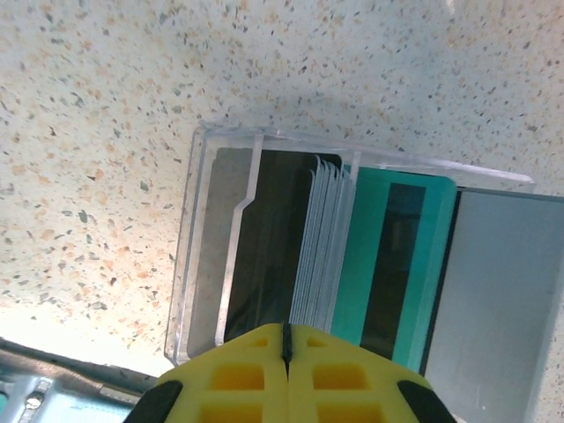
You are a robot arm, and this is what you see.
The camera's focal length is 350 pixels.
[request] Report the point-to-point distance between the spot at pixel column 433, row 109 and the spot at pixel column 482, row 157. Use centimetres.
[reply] Around 4.4 cm.
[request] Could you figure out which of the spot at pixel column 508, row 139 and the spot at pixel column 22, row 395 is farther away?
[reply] The spot at pixel column 508, row 139.
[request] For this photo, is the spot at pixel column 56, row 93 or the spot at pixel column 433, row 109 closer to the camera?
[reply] The spot at pixel column 56, row 93.
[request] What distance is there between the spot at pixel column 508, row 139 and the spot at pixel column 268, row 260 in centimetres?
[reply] Around 17.2 cm.
